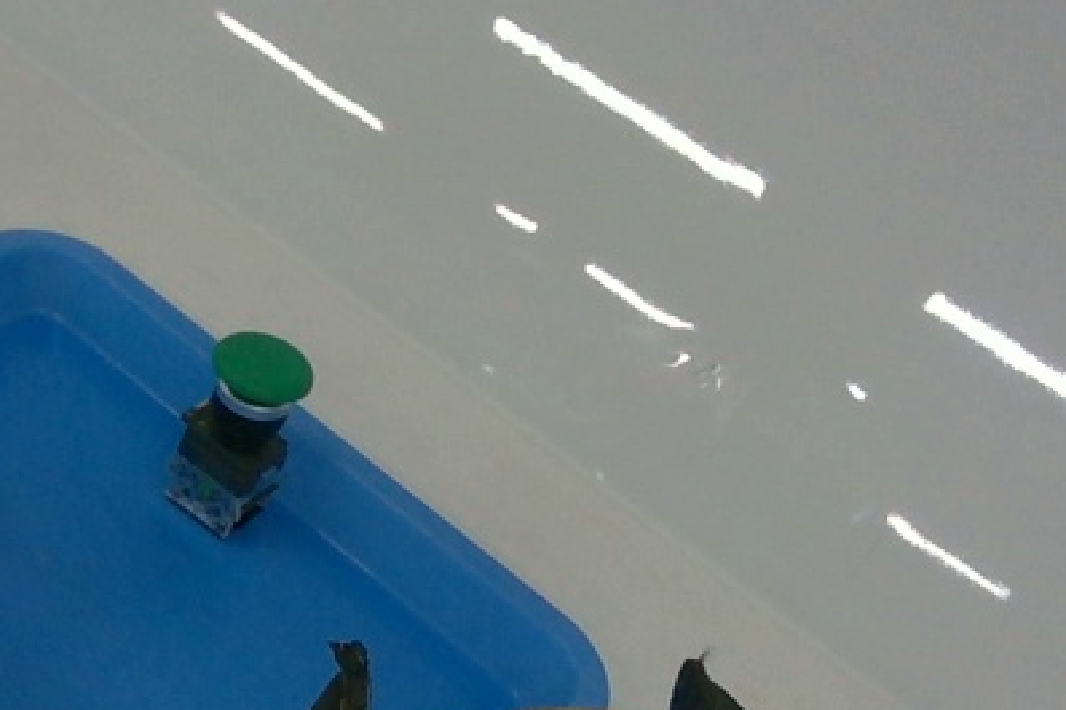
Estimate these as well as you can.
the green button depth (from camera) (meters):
0.39
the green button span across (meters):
0.04
